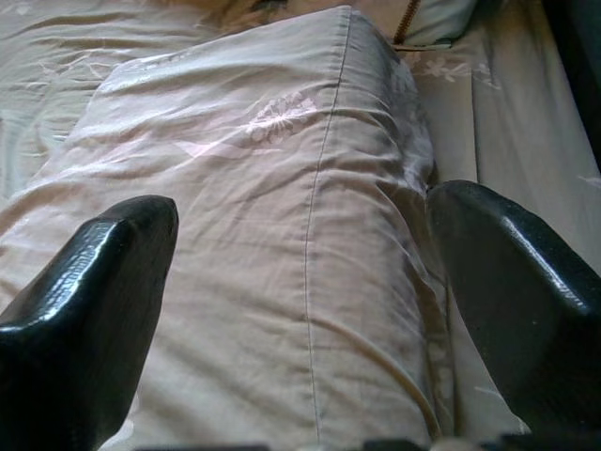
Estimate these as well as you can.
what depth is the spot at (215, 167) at 0.324 m.
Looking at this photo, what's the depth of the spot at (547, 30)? 0.533 m.
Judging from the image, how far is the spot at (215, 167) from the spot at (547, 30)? 0.524 m.
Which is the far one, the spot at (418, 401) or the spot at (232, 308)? The spot at (232, 308).
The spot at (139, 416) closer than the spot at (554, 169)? Yep.
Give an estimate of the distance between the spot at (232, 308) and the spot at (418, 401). 0.124 m.
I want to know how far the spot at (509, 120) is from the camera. 0.456 m.
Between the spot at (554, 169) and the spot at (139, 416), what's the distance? 0.459 m.
